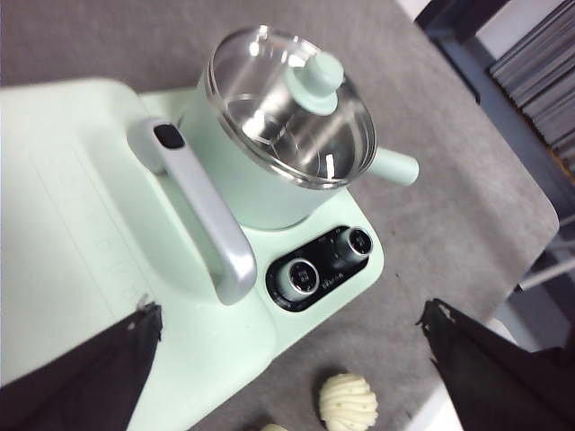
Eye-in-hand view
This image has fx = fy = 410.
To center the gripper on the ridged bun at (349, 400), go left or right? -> Right
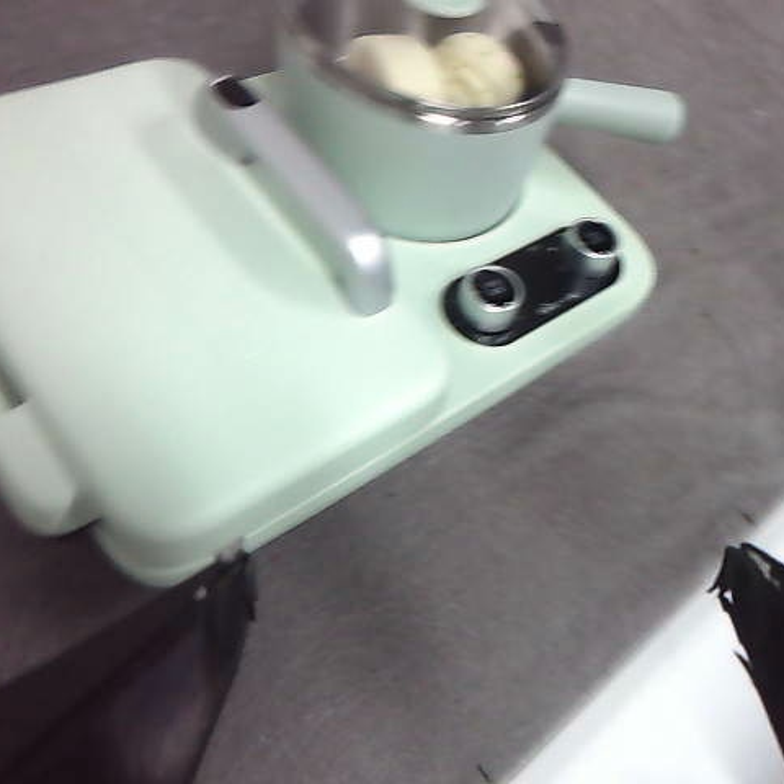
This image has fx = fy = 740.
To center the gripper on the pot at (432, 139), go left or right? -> Left
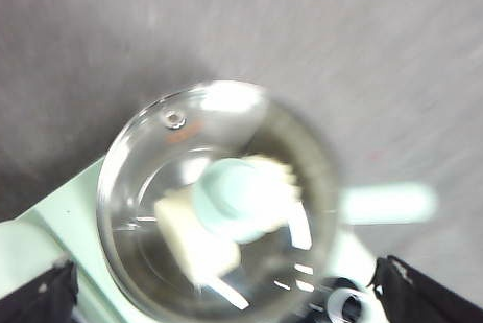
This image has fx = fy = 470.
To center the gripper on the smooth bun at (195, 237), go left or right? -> Left
